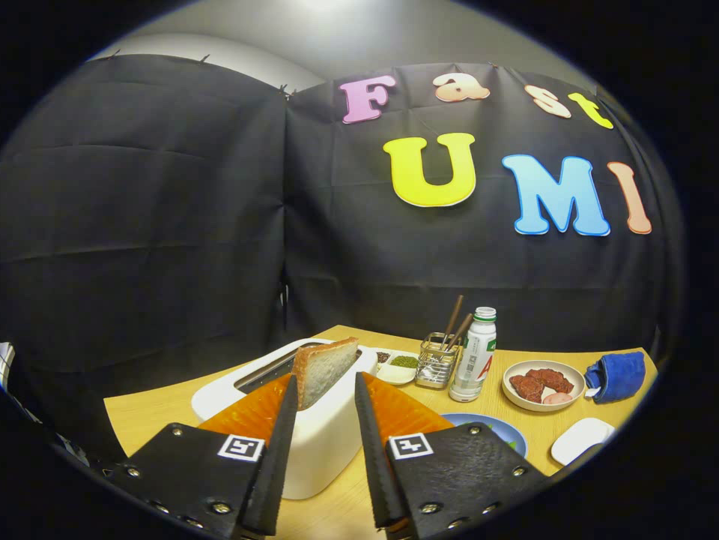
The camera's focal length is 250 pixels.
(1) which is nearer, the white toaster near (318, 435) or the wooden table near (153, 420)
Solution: white toaster
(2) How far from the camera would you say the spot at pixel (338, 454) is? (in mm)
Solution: 176
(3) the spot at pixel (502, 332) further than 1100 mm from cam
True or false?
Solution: False
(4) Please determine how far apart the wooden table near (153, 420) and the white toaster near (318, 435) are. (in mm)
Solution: 345
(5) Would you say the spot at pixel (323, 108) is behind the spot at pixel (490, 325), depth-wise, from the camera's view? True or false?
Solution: True
